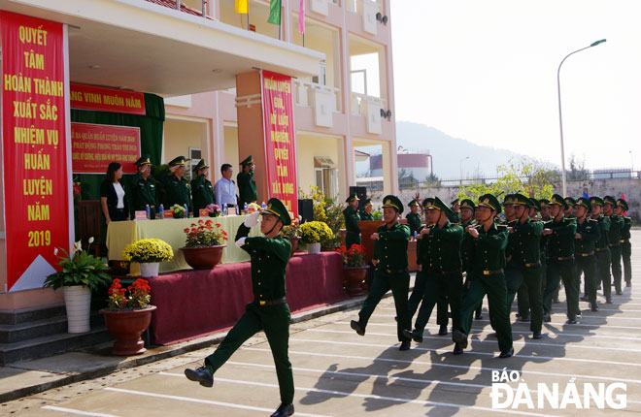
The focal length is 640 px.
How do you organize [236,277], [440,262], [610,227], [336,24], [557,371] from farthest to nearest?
[336,24], [610,227], [236,277], [440,262], [557,371]

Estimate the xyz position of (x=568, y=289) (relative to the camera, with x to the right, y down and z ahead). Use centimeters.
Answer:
(388, 127, 1002)

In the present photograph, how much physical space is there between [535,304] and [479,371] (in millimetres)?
2132

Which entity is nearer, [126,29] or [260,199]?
[126,29]

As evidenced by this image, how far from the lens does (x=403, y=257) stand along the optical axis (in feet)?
27.7

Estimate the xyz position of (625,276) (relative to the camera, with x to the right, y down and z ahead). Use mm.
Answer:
(6717, 1506, 14078)

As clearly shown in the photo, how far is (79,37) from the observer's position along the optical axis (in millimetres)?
10398

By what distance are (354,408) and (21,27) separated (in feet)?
22.7

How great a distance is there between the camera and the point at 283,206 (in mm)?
5828

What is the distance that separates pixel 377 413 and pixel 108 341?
15.4 feet

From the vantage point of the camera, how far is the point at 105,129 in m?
13.8

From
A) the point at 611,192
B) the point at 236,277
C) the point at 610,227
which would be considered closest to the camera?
the point at 236,277

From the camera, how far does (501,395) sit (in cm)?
606

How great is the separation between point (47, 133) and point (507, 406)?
23.2ft

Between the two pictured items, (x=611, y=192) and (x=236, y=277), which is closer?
(x=236, y=277)

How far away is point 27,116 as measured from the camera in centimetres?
882

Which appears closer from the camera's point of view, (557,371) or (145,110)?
(557,371)

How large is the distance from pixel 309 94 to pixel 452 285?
13.6 m

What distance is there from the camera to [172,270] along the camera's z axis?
378 inches

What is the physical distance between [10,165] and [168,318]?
2.95 m

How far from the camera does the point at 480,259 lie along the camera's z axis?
792cm

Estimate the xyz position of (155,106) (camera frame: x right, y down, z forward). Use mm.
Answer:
(-3857, -2401, 15000)

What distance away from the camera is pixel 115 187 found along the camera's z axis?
33.8 ft
